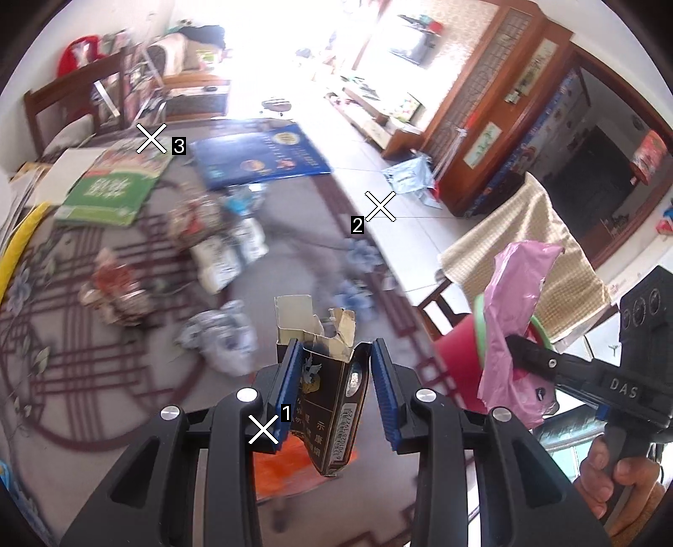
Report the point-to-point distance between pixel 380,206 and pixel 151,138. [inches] 65.6 inches
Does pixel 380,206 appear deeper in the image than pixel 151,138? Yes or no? yes
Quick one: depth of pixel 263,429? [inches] 2.6 inches
